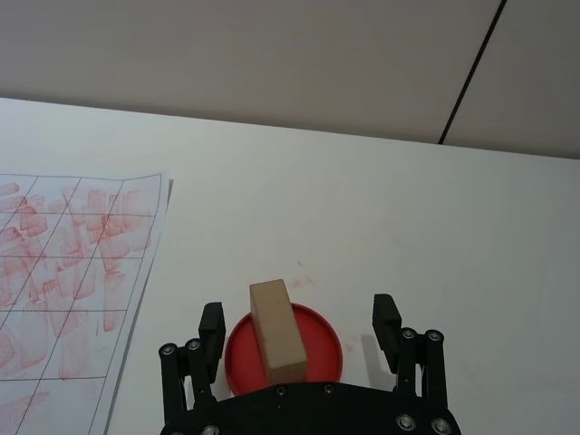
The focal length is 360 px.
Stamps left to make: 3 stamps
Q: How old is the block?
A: Can't tell from the photo.
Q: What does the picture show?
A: A black gripper is open around a tan block resting on a round red object, with a red-marked grid sheet to the left on a white surface.
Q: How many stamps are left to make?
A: 3 stamps
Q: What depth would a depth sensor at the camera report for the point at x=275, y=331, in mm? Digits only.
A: 167
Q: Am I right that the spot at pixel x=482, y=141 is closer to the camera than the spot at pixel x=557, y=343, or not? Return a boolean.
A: false
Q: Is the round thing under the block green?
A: No, the round thing under the block is red.
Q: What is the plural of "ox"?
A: Oxen
